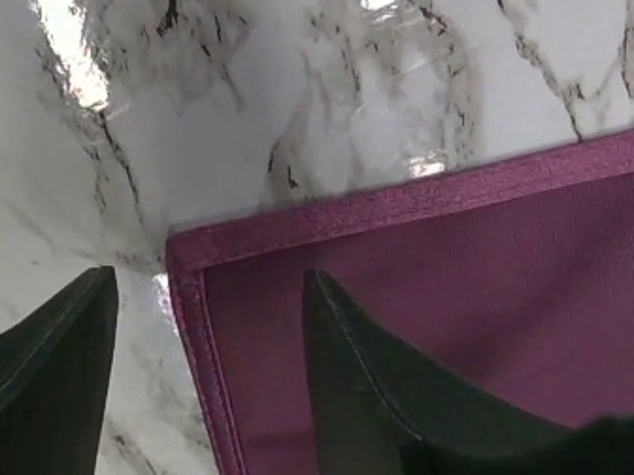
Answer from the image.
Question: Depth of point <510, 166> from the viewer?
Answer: ~160 mm

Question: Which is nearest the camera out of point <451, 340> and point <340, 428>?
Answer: Point <340, 428>

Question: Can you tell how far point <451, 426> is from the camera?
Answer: ~77 mm

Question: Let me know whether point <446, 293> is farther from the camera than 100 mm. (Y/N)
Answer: Y

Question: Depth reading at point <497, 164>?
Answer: ~160 mm

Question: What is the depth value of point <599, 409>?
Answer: ~187 mm

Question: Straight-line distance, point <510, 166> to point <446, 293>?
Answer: ~32 mm

